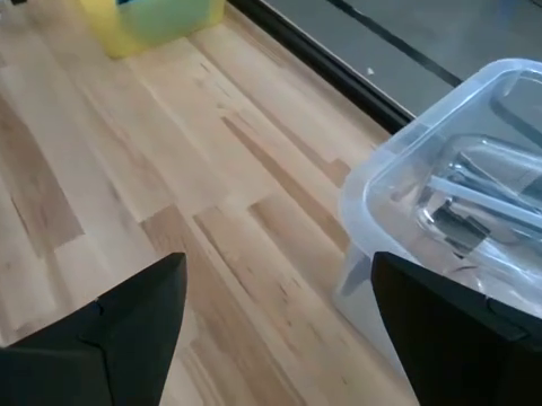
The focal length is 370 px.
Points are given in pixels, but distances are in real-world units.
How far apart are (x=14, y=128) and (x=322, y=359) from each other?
0.39 m

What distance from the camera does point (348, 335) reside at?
0.29m

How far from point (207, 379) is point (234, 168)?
19.5 cm

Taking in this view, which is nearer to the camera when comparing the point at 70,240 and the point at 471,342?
the point at 471,342

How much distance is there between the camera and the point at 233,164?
37.2 cm

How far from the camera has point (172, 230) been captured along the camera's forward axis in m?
0.33

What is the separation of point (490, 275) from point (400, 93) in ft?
5.34

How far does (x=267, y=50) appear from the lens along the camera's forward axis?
18.62 inches

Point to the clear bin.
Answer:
(470, 169)

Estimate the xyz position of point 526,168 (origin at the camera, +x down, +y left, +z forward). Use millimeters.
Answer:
(-21, -155, 228)

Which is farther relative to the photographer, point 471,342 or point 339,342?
point 339,342

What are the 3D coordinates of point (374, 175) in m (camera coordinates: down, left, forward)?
(-0.014, -0.051, 0.185)

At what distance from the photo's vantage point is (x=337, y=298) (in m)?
0.29

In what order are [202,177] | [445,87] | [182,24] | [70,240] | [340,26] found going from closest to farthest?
1. [70,240]
2. [202,177]
3. [182,24]
4. [445,87]
5. [340,26]

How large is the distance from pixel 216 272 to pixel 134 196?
0.11m

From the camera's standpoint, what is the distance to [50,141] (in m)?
0.38

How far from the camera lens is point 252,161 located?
0.38 metres

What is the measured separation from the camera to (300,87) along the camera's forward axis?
43.8 centimetres
